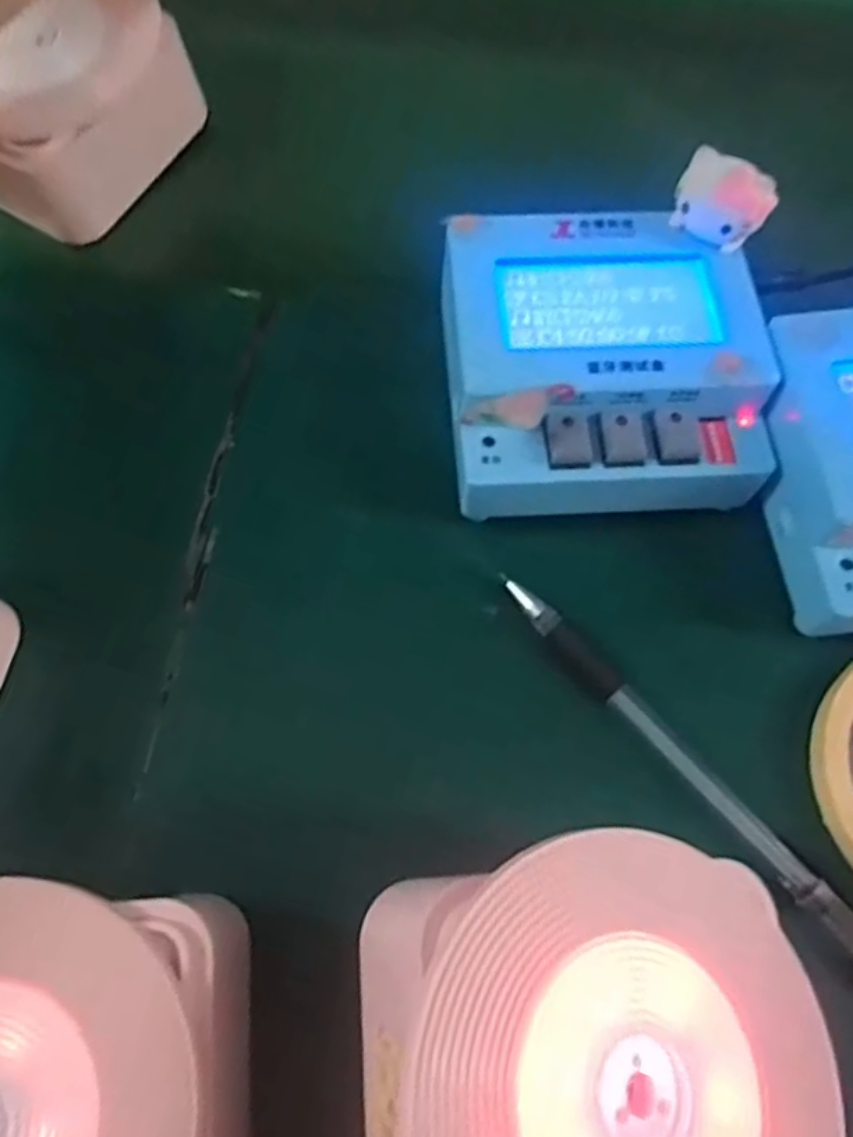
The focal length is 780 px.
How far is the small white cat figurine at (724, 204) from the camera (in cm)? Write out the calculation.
Edge pixels: (680, 177), (765, 221)
Physical size ~ 3.2 cm
Size in the image = sqrt((765 - 680)**2 + (221 - 177)**2) = 96 px
Distance from the camera = focal length * physical size / size in the image = 780 * 3.2 / 96 = 26.0 cm
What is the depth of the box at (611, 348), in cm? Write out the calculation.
Edge pixels: (446, 369), (779, 369)
Physical size ~ 11.5 cm
Size in the image = 779 - 446 = 333 px
Distance from the camera = focal length * physical size / size in the image = 780 * 11.5 / 333 = 26.9 cm
